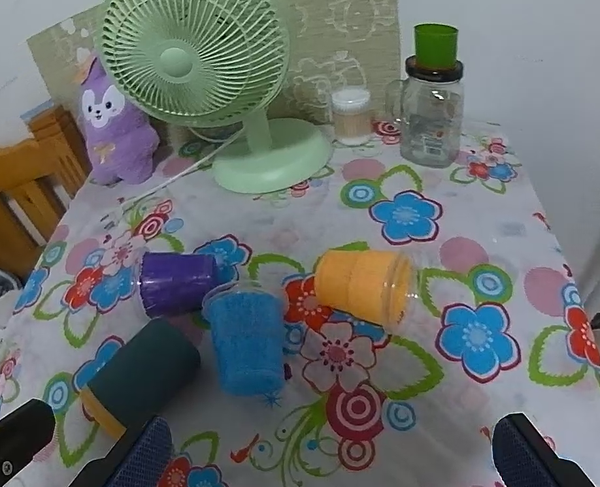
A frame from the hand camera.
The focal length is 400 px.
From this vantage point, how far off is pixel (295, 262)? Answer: I'd estimate 43.2 centimetres.
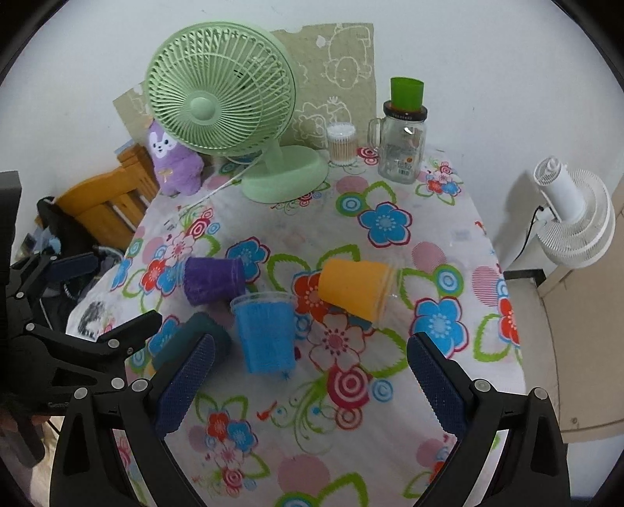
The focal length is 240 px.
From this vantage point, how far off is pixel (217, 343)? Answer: I'd estimate 24.8 centimetres.
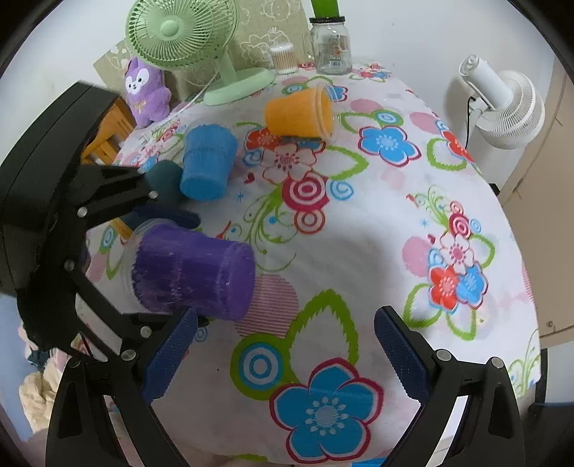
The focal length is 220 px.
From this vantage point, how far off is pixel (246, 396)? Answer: I'd estimate 14.6 centimetres.
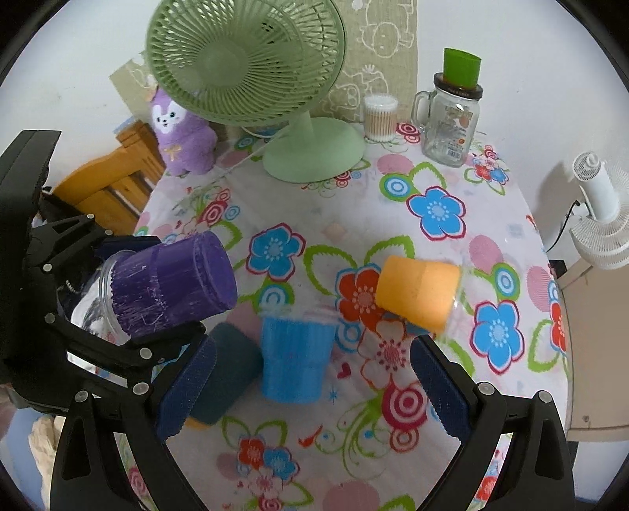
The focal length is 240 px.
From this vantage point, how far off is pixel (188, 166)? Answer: I'd estimate 39.2 centimetres.
